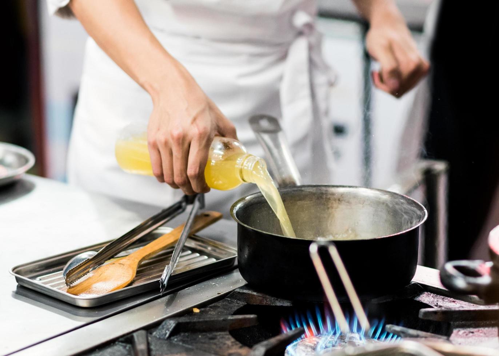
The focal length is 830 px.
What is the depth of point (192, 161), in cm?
105.4
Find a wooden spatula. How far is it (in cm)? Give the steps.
Pixel: (131, 261)
Opposite edges: (70, 294), (220, 213)
Size in pixels = √((220 − 70)² + (294 − 213)²) = 170 px
True size ≈ 20.4 cm
Depth = focal length × true size / size in pixels = 830 × 20.4 / 170 = 99.6 cm
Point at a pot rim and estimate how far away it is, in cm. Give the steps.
Pixel: (328, 186)
Opposite edges: (230, 208), (426, 211)
Size in pixels = √((426 − 230)² + (211 − 208)²) = 196 px
True size ≈ 23.4 cm
Depth = focal length × true size / size in pixels = 830 × 23.4 / 196 = 99.1 cm
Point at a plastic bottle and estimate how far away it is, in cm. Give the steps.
Pixel: (216, 168)
Opposite edges: (115, 148), (266, 168)
Size in pixels = √((266 − 115)² + (168 − 148)²) = 152 px
True size ≈ 20.1 cm
Depth = focal length × true size / size in pixels = 830 × 20.1 / 152 = 109.8 cm
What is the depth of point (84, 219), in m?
1.240
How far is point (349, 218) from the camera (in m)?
1.061
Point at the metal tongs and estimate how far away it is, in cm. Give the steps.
Pixel: (134, 238)
Opposite edges: (64, 276), (203, 202)
Size in pixels = √((203 − 64)² + (276 − 202)²) = 157 px
True size ≈ 20.6 cm
Depth = focal length × true size / size in pixels = 830 × 20.6 / 157 = 108.9 cm
